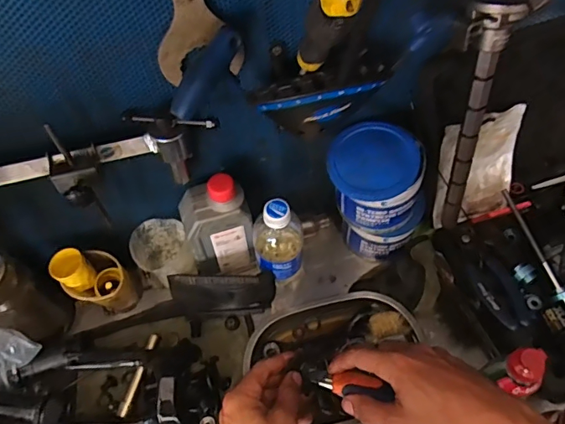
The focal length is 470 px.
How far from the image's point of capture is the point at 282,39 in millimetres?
442

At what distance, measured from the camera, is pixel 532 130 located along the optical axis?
0.63m

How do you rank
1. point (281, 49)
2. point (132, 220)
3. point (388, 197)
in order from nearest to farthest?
point (281, 49) → point (388, 197) → point (132, 220)

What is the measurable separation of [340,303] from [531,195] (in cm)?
29.0

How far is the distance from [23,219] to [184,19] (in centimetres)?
31.4

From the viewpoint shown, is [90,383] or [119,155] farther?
[90,383]

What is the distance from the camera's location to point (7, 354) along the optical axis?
557mm

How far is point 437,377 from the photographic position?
0.38 meters

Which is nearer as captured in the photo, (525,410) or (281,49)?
(525,410)

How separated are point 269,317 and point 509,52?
0.43m

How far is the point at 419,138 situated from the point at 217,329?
348mm

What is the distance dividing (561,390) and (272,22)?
0.48 metres

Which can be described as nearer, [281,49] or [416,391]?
[416,391]

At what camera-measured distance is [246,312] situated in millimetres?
619

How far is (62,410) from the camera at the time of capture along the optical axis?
0.57 metres

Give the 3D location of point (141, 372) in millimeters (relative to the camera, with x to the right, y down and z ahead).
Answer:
(-171, 195, 574)

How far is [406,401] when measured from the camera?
39.1 cm

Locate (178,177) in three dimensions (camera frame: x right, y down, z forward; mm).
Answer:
(-115, -38, 525)

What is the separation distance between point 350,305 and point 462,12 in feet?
1.22

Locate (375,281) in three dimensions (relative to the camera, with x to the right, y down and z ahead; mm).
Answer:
(124, 93, 622)

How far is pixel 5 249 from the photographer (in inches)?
21.19

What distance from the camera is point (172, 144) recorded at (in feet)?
1.55

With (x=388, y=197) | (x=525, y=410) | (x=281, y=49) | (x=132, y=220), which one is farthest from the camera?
(x=132, y=220)
